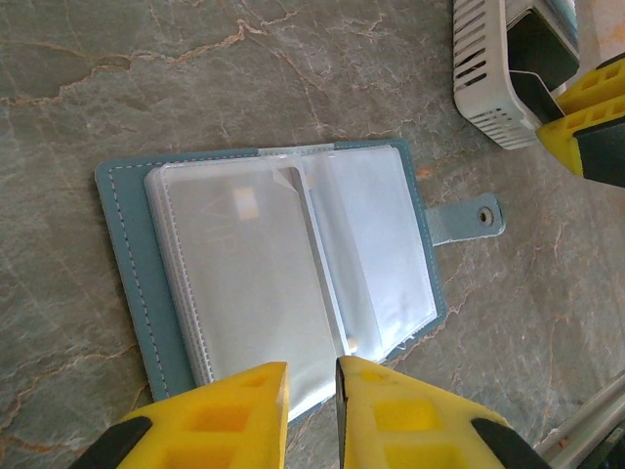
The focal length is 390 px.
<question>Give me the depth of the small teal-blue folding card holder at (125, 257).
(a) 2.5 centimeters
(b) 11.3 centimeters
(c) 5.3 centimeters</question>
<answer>b</answer>
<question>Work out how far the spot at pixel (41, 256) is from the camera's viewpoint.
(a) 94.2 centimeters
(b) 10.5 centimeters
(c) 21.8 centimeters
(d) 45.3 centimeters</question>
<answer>b</answer>
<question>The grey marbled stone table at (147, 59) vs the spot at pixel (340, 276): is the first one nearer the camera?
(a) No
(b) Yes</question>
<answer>b</answer>
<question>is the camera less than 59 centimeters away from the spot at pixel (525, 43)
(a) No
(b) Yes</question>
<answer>b</answer>
